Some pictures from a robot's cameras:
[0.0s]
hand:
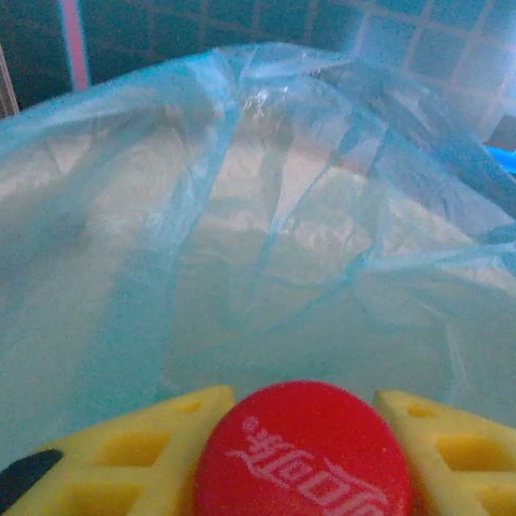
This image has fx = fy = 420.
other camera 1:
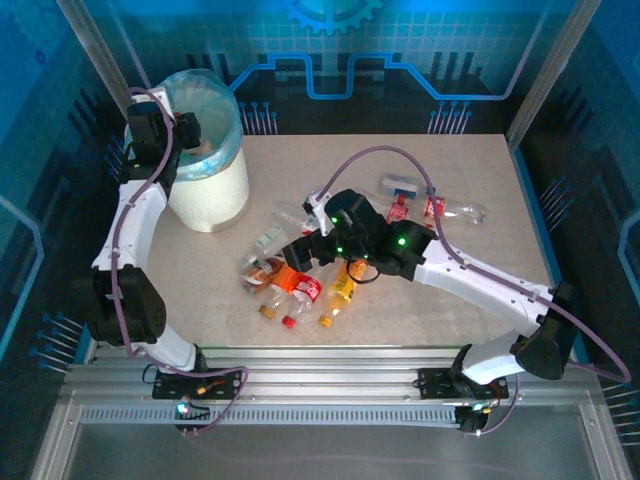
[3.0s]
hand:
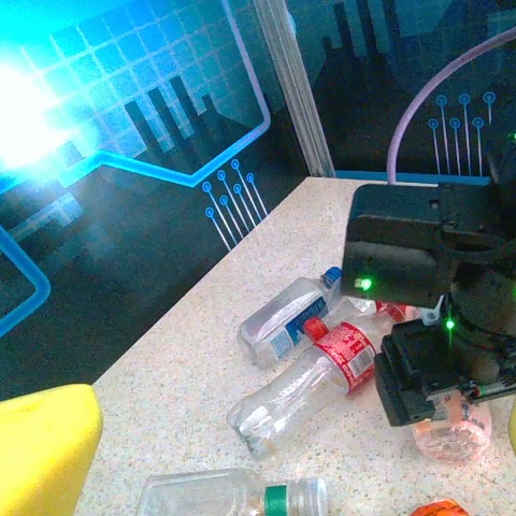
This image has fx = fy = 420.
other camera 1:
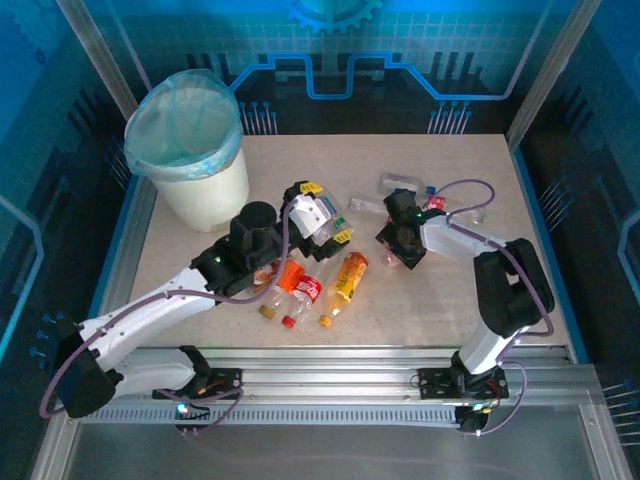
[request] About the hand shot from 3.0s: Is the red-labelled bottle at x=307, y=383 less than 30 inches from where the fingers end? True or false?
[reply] True.
